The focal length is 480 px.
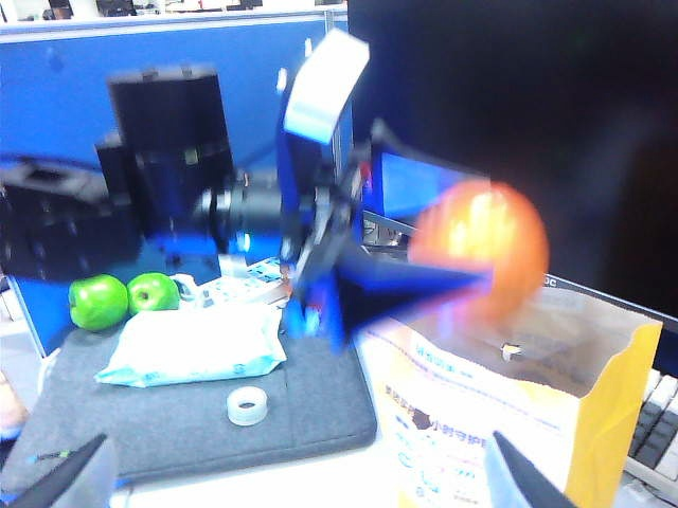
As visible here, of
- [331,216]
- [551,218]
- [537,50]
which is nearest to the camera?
[331,216]

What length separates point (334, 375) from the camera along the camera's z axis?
0.653m

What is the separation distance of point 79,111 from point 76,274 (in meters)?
0.524

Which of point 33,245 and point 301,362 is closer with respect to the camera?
point 33,245

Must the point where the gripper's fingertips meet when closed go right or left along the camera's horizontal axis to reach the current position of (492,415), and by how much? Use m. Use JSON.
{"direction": "right", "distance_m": 0.097}

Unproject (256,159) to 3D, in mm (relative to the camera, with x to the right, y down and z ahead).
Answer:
(-163, -173, 893)

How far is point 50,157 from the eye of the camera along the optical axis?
2.287 feet

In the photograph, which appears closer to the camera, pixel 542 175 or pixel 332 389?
pixel 542 175

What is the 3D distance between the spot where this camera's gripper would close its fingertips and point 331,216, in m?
0.183

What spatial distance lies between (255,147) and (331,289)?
2.301 ft

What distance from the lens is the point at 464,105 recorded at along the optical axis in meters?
0.553

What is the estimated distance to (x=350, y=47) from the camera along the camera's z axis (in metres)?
0.232

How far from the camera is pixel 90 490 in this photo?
9.8 cm

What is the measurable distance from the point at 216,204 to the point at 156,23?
579 mm

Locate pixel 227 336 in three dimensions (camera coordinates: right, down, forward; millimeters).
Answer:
(-164, 116, 669)

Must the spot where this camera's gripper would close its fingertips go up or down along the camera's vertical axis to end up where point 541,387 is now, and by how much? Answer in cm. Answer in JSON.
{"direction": "down", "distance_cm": 3.5}

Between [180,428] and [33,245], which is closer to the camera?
[33,245]

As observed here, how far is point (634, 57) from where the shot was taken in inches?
16.32

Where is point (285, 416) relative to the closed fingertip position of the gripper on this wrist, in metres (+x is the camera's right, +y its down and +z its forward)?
(-0.064, 0.164, 0.495)

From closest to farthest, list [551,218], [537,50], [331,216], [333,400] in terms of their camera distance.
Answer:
[331,216], [537,50], [551,218], [333,400]

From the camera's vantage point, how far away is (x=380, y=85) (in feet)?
2.078

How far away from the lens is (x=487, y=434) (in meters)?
0.302

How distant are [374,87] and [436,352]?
17.64 inches

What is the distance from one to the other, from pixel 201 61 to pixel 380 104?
329 millimetres

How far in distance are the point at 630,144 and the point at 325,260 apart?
0.359 metres

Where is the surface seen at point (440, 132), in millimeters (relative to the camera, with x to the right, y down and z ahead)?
(117, -147, 592)

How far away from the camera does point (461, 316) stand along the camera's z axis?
271 mm
